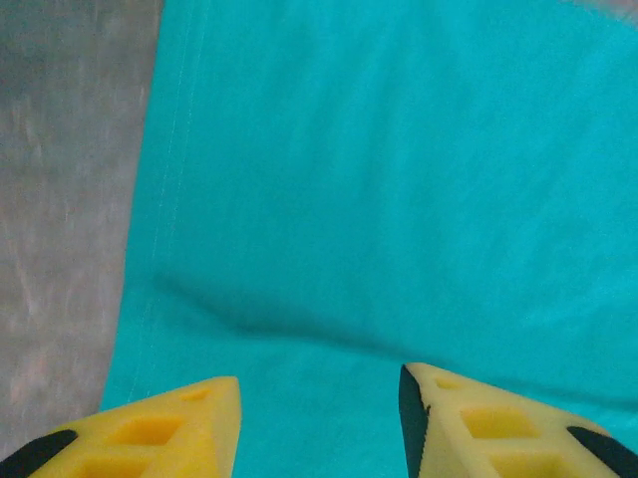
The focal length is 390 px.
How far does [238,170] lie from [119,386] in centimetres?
10.4

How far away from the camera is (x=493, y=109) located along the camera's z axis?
18.4 centimetres

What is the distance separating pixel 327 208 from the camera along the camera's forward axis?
174 millimetres

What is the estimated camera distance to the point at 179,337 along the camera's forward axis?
6.50 inches

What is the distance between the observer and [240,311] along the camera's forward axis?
169mm

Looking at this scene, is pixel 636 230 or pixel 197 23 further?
pixel 636 230

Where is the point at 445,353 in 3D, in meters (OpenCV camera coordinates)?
(0.060, 0.052, 0.180)

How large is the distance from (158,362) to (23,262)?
6.9 cm

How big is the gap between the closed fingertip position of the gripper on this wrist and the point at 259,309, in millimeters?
81

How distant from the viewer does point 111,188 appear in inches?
6.49

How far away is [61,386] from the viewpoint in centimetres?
16.3

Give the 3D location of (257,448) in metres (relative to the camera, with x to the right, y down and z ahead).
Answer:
(-0.024, 0.090, 0.168)

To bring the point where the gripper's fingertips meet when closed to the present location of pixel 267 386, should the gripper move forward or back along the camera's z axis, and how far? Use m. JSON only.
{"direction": "forward", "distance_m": 0.076}

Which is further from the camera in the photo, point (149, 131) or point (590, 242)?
point (590, 242)

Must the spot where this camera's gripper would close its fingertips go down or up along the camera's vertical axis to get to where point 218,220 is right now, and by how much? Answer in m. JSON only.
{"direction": "up", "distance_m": 0.043}

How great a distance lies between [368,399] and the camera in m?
0.175

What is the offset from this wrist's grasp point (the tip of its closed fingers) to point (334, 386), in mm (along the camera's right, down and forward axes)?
(8, 30, 80)

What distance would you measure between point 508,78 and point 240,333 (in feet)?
0.562

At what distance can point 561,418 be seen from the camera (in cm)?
6.5

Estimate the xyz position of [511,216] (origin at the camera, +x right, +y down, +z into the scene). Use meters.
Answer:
(0.094, -0.011, 0.184)

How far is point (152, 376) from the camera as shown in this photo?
164 millimetres

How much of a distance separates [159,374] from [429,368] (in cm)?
12.2

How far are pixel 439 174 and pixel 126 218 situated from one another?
14.0cm

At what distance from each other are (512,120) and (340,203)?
3.64 inches
